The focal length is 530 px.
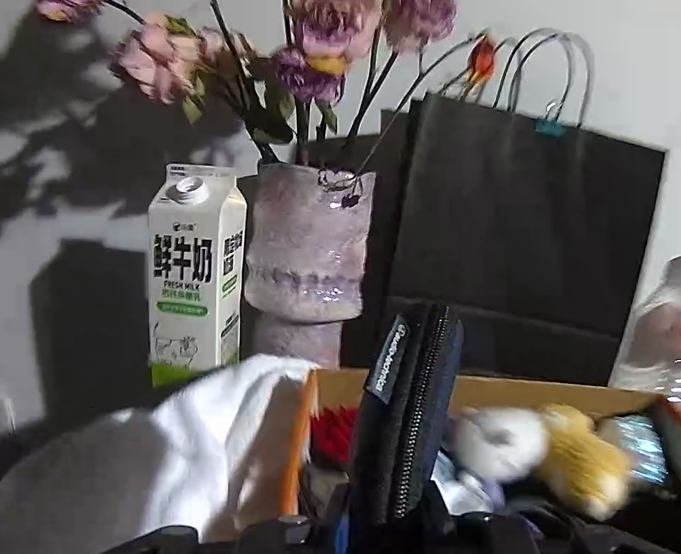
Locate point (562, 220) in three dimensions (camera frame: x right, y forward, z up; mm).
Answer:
(208, 475, 59)

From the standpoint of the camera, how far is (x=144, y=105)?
0.593 m

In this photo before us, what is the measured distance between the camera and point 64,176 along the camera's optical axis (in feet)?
2.049

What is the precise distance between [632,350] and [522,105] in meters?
0.338

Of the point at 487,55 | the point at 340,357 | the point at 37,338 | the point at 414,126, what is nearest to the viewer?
the point at 487,55

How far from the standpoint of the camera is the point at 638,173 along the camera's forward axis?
447 mm

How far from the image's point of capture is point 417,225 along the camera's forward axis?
488 mm

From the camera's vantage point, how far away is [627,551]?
7.3cm

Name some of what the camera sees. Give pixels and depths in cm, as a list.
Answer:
- dark zipped pouch (403,413): 12.4 cm

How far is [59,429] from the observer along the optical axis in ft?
2.374

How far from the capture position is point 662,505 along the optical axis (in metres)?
0.328

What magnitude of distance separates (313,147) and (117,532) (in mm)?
351

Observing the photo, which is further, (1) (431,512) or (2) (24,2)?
(2) (24,2)

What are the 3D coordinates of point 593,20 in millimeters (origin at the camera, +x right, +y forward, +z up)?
(273, 507, 304)

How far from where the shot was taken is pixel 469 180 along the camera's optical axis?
48.0 cm

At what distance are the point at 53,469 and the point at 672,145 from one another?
26.99 inches

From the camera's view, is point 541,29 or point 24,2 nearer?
point 541,29

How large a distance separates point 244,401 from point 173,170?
0.735 feet
